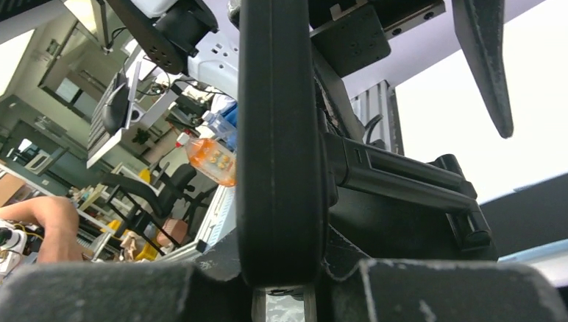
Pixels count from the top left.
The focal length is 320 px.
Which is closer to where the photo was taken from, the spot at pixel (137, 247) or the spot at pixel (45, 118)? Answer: The spot at pixel (137, 247) is nearer the lens.
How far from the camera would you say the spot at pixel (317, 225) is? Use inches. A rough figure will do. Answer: Approximately 3in.
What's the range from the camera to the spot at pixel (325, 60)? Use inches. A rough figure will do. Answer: Roughly 8in from the viewpoint.
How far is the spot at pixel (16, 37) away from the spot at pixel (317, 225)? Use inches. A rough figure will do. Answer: The distance is about 196in.
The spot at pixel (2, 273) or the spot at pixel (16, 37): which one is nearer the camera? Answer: The spot at pixel (2, 273) is nearer.
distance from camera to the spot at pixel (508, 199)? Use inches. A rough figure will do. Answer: Maybe 13in.
